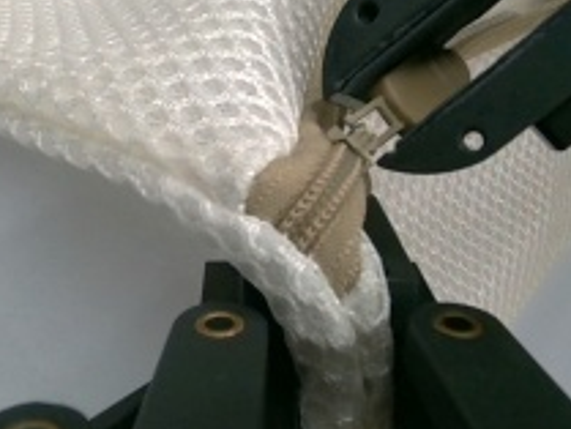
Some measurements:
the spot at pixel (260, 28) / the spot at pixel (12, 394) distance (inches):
3.1
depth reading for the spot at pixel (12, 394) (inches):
4.1
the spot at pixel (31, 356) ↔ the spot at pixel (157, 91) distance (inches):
2.5
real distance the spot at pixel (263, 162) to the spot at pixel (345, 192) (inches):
0.4
